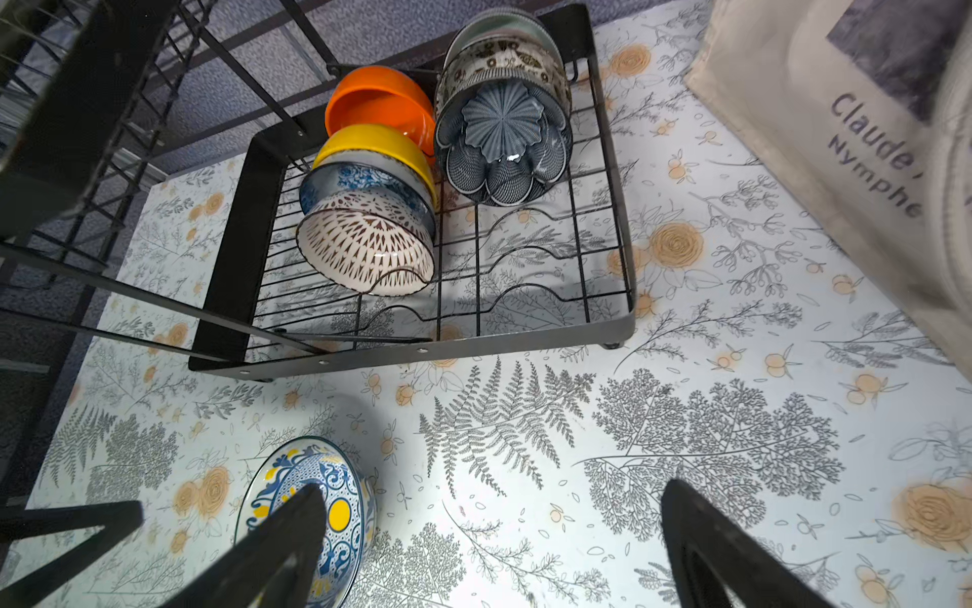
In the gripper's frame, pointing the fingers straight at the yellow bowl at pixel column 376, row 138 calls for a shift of 3.9 inches left and 3.1 inches up.
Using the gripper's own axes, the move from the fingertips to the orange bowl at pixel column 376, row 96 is 4.4 inches left, 4.4 inches up and 12.2 inches forward.
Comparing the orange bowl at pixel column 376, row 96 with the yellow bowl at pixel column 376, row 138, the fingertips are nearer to the yellow bowl.
